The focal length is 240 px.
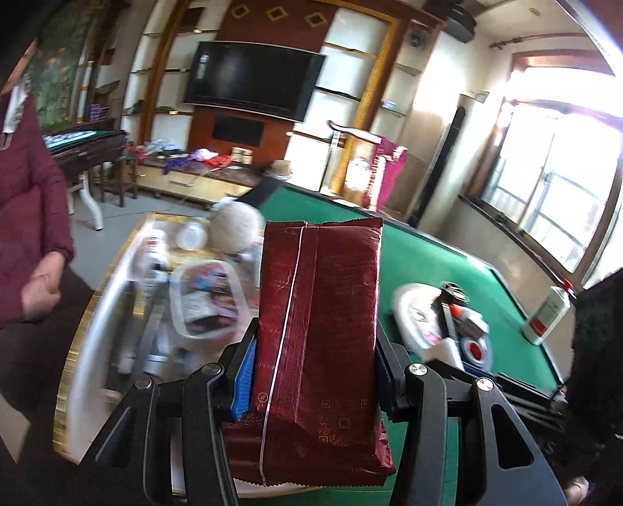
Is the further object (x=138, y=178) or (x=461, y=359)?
(x=138, y=178)

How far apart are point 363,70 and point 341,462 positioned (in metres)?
2.288

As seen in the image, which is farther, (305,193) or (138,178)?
(138,178)

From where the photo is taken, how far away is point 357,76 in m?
1.543

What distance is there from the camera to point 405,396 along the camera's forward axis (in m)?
0.070

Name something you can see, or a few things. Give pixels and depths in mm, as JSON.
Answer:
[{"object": "red packet", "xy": [319, 331], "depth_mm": 98}]

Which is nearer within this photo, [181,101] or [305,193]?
[305,193]

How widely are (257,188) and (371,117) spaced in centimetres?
167.2

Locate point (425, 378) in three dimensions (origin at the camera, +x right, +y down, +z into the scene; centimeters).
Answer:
(4.1, 4.1, 7.2)

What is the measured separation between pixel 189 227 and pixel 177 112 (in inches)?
92.01

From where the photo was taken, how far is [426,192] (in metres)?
1.739

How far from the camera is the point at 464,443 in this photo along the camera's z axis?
51mm

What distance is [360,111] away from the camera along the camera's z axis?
5.574 ft

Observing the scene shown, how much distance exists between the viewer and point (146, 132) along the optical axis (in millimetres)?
1708

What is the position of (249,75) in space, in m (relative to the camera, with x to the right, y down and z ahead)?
(-0.527, -1.572, 1.479)

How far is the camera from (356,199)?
119.0cm

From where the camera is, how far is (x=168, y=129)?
1.786 meters
